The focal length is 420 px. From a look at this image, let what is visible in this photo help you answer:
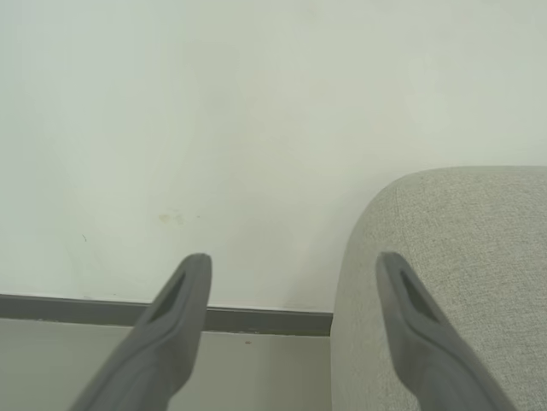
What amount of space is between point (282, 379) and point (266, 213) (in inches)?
10.10

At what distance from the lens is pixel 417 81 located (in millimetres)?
455

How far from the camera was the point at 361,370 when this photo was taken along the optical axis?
304mm

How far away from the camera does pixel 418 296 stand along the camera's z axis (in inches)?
3.52

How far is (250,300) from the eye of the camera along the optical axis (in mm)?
655

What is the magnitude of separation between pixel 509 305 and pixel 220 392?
0.48 m

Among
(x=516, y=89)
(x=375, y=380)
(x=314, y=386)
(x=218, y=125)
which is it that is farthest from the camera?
(x=314, y=386)

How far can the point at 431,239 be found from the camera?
0.32 metres

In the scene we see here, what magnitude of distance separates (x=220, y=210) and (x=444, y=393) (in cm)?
52.0

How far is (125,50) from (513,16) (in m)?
0.40

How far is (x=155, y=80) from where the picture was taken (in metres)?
0.50

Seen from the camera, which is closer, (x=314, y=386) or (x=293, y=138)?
(x=293, y=138)

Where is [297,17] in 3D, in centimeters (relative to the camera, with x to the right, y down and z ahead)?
(2.4, -18.7, 44.5)

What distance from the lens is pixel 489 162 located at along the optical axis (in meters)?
0.48

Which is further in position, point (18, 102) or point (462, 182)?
point (18, 102)

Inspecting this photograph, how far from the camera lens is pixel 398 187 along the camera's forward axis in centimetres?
41.9

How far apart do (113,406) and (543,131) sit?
522 mm

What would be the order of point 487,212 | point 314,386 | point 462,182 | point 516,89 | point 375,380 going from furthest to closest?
1. point 314,386
2. point 516,89
3. point 462,182
4. point 487,212
5. point 375,380

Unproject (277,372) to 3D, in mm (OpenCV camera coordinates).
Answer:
(4, 255, 623)

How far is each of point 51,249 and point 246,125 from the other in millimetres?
369

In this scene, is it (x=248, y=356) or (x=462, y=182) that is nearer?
(x=462, y=182)

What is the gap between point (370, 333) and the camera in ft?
0.99

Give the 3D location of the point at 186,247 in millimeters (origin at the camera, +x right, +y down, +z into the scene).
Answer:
(-126, 61, 614)
